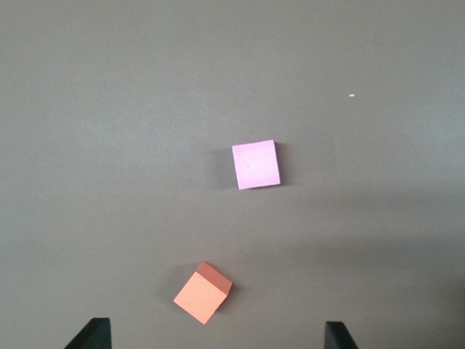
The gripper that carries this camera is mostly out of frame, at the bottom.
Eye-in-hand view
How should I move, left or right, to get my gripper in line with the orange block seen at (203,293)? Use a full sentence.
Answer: Aligning the TCP with the orange block seen at (203,293) requires a shift to the left.
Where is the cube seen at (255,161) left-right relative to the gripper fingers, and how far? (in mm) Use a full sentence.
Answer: Centering the tool tip on the cube seen at (255,161) calls for a sideways translation of 30mm right.
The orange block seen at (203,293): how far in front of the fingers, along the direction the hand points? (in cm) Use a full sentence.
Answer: Depth-wise, along the approach, the orange block seen at (203,293) lies in front of the fingers by 37.0cm.
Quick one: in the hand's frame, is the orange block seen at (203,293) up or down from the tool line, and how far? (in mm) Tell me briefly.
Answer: The gripper should go 105mm down.
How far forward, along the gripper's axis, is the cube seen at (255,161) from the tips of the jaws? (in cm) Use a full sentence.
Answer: The axial distance from the jaws to the cube seen at (255,161) is 36.1cm.
